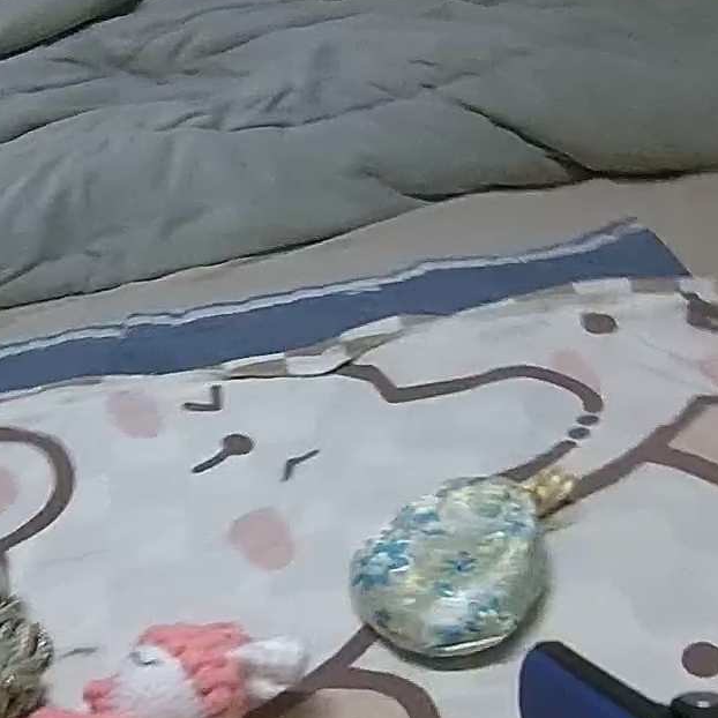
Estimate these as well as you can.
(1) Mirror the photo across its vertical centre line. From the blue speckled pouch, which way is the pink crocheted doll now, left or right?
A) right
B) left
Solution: A)
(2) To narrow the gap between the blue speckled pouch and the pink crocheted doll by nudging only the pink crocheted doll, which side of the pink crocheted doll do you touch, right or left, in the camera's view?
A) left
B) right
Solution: A)
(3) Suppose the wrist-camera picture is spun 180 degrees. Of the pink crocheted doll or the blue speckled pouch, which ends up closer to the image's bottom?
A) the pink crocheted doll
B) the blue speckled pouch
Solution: B)
